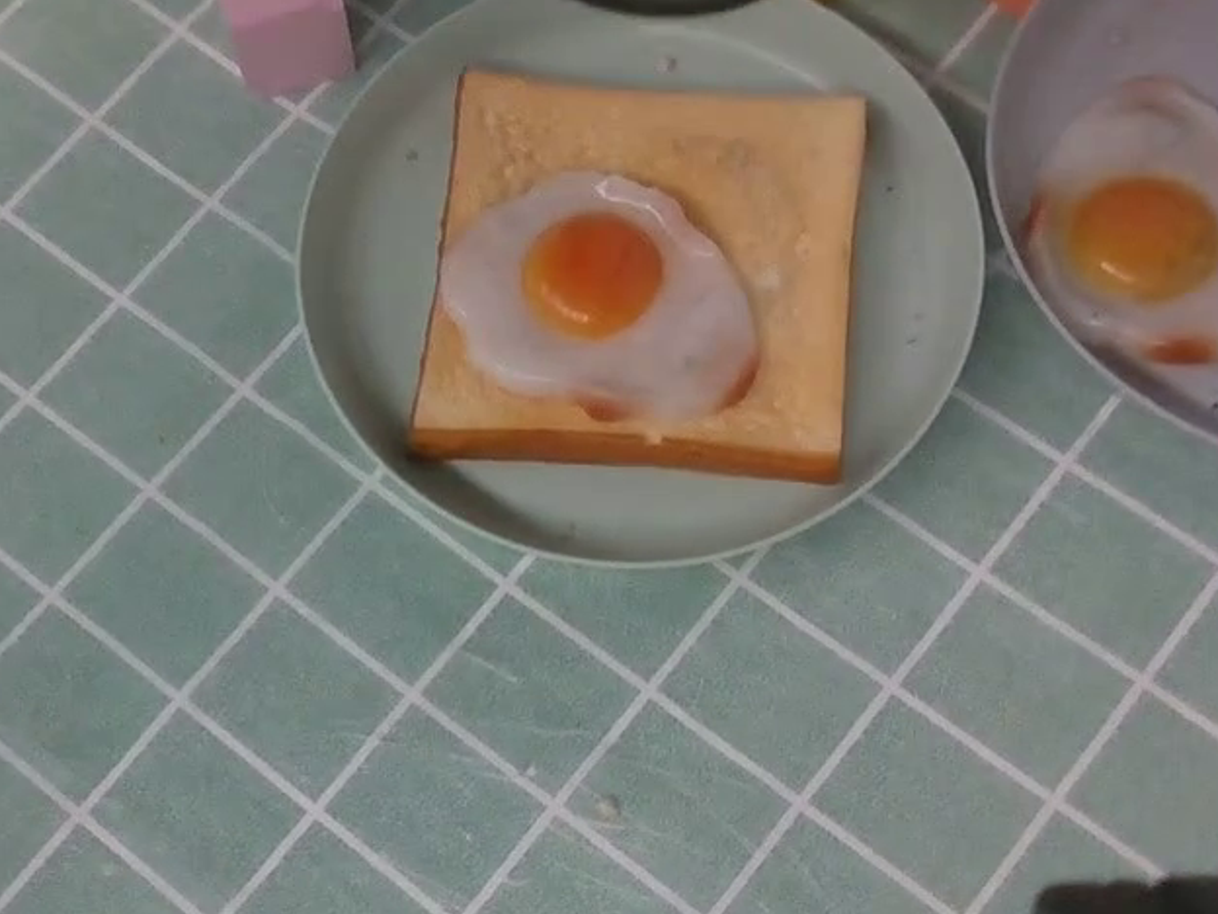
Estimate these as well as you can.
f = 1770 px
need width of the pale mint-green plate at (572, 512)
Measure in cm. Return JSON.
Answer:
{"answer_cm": 18.8}
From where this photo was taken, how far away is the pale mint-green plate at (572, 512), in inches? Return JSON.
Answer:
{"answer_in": 19.0}
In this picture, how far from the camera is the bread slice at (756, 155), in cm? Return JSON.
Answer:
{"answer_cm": 49.6}
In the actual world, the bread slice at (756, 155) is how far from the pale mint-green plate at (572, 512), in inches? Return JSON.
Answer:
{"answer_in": 4.5}
